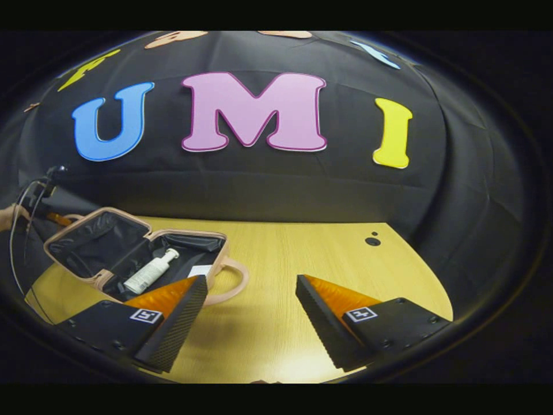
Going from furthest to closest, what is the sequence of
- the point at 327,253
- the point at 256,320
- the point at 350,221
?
the point at 350,221
the point at 327,253
the point at 256,320

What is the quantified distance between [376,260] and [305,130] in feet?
1.580

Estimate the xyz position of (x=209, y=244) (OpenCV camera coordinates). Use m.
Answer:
(-0.171, 0.109, 0.421)

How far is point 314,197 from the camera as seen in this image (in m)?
0.564

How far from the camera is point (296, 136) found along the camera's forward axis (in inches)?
17.03

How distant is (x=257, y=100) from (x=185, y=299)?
1.546ft

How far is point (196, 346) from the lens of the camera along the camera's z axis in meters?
0.174

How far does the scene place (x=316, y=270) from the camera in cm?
41.4

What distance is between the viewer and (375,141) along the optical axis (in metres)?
0.445

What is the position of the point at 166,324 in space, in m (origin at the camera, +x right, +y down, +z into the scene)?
(-0.052, 0.066, 0.053)

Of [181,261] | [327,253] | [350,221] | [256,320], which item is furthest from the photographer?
[350,221]

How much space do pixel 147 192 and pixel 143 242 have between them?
0.222 metres

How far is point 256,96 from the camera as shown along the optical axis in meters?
0.352

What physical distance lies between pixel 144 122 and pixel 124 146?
4.44 inches

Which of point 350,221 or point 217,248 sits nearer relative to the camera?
point 217,248

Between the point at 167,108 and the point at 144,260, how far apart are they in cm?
48.0

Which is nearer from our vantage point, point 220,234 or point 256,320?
point 256,320

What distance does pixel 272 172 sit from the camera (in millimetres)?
498

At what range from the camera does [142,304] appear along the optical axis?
0.065m

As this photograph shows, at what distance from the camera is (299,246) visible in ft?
1.653

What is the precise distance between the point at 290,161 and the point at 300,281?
41.0cm

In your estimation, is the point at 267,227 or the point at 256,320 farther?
the point at 267,227

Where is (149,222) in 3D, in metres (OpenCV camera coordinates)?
(-0.475, 0.057, 0.527)
